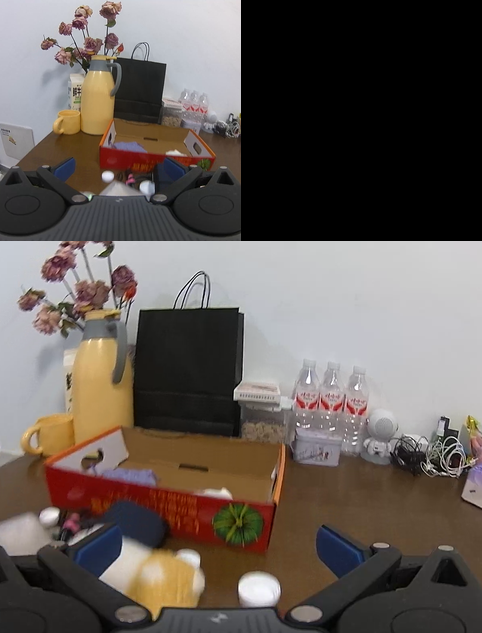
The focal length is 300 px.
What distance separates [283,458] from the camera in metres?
0.454

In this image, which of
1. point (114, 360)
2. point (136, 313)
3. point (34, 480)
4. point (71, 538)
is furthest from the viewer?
point (136, 313)

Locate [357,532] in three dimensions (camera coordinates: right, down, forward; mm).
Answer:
(168, 134, 389)

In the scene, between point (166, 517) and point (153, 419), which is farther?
point (153, 419)

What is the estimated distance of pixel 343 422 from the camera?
707 mm

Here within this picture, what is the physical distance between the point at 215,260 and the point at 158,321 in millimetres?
234

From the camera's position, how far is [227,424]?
2.228 feet

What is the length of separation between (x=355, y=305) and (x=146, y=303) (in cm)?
55.8

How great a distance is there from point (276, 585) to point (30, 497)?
1.334ft

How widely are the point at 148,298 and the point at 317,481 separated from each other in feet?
2.106

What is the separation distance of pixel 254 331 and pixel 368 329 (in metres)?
0.297

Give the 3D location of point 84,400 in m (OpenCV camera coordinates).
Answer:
(-0.320, -0.079, 0.555)

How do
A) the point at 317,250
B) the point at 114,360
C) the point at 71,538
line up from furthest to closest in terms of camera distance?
the point at 317,250 → the point at 114,360 → the point at 71,538

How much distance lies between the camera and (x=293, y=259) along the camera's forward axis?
2.181 feet

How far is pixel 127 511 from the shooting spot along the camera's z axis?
31.3 cm

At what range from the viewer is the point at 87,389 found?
548 millimetres

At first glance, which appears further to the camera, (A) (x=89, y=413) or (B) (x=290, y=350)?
(B) (x=290, y=350)

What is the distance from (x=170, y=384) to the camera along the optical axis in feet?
2.245

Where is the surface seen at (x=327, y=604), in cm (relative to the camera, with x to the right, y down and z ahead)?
(2.1, 3.8, 6.0)

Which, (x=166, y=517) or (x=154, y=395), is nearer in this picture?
(x=166, y=517)

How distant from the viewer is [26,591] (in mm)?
50

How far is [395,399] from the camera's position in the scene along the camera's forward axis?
721 millimetres

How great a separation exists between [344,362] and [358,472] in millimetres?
284
